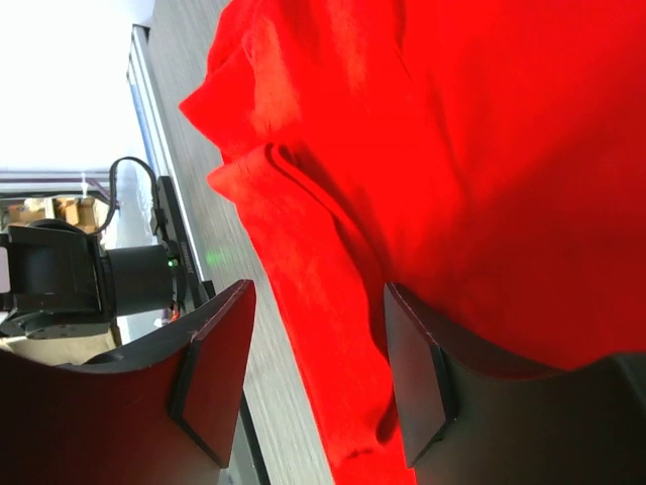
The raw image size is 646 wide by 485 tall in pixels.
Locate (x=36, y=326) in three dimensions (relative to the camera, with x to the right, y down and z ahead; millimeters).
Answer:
(-210, 62, 285)

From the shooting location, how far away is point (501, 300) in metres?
0.12

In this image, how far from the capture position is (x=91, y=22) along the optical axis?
45.0 centimetres

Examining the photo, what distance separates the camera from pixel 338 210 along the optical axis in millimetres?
158

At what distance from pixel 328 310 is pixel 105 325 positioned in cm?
24.2

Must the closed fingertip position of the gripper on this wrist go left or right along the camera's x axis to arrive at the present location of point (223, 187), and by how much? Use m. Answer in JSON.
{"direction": "left", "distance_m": 0.050}

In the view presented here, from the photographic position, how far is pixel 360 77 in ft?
0.47

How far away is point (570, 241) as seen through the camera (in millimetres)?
100

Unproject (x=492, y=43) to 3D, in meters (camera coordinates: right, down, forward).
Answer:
(0.046, -0.055, 0.109)

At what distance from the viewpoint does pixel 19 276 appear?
276 mm

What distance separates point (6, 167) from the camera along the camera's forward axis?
57.9 centimetres

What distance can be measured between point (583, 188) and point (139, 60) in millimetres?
498

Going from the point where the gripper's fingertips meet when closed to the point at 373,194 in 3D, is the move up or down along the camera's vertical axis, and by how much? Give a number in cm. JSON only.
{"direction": "up", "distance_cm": 3.6}

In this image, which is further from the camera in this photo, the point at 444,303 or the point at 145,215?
the point at 145,215

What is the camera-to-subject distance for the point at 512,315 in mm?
116

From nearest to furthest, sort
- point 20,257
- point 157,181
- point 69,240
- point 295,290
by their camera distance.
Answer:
1. point 295,290
2. point 20,257
3. point 69,240
4. point 157,181

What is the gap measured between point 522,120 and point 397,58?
4.9 centimetres

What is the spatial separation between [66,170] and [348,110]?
2.053ft

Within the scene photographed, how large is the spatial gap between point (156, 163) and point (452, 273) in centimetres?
39.2

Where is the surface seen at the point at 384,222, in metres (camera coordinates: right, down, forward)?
(0.022, -0.007, 0.150)

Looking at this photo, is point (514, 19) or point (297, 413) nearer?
point (514, 19)

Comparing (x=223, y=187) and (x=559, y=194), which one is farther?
(x=223, y=187)

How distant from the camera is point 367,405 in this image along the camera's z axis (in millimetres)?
160

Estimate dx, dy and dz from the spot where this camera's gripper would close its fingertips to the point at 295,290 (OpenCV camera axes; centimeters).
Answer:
(-1.1, 0.5, 3.7)

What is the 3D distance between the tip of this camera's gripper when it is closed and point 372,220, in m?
0.03

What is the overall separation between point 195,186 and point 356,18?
0.24 meters

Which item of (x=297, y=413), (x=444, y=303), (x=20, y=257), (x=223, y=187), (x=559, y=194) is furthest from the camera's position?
(x=20, y=257)
